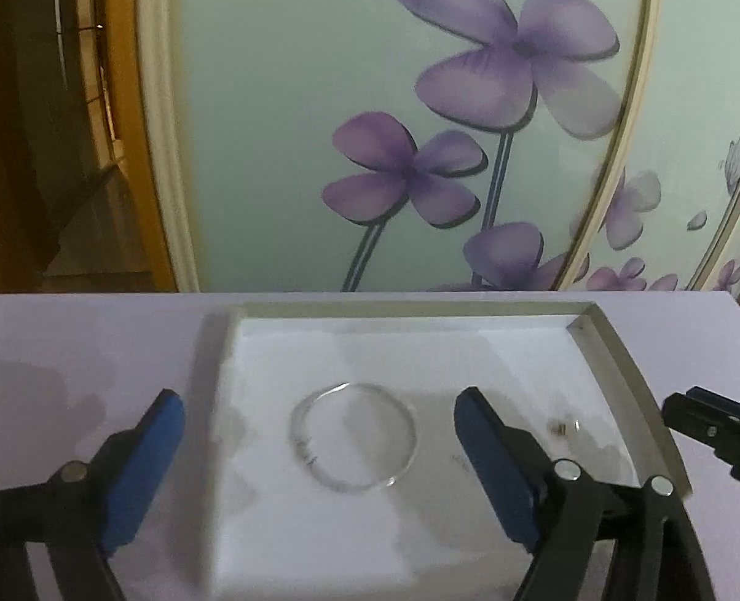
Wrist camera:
Query: Depth estimate for pixel (334, 145), please. In inches, please.
Result: 21.3 in or so.
Query: Please tell me the depth of pixel (447, 490) as seen from the camera. In inches, please.
Result: It's about 7.5 in away.
Query: Length of the straight line joining pixel (127, 402) and pixel (286, 553)? In inches, please.
Result: My estimate is 5.3 in.
Query: Give me the direct distance from pixel (75, 451) to pixel (334, 145). In inches, please.
Result: Roughly 20.3 in in a straight line.
Query: Where along the depth axis is pixel (127, 402), counting from the camera? In inches, please.
Result: It's roughly 7.7 in from the lens.
Query: depth from camera for pixel (75, 451)
In inches, please.
Result: Maybe 6.3 in.
